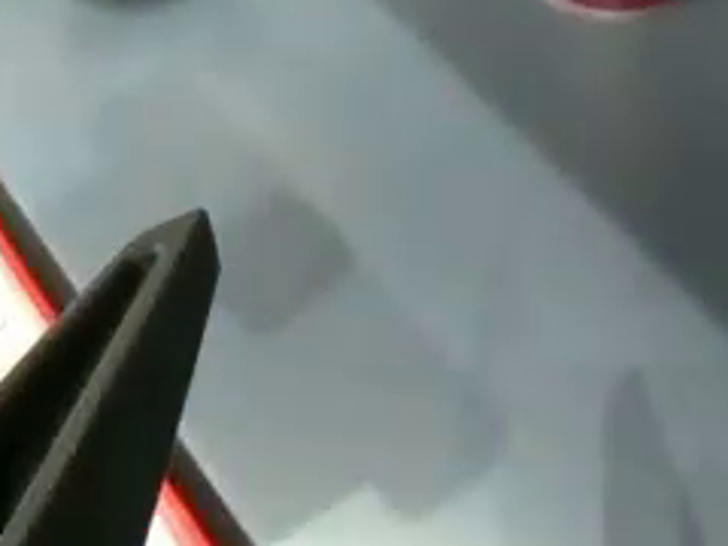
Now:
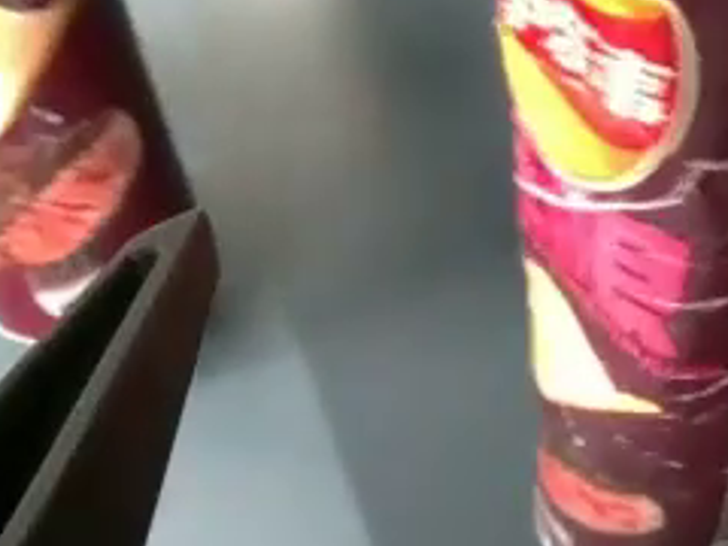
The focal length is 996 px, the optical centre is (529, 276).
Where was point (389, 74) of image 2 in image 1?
out of view
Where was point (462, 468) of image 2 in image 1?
out of view
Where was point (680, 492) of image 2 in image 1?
out of view
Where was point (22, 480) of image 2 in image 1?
on the gripper
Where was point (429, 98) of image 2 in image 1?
out of view
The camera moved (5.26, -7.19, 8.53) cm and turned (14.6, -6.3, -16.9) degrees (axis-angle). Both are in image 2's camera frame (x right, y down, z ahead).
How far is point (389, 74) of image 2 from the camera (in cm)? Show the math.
Same point in image 1: out of view, so can't triangulate
Estimated depth: about 41.1 cm
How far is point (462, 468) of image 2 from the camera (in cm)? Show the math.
Same point in image 1: out of view, so can't triangulate
Estimated depth: about 29.1 cm
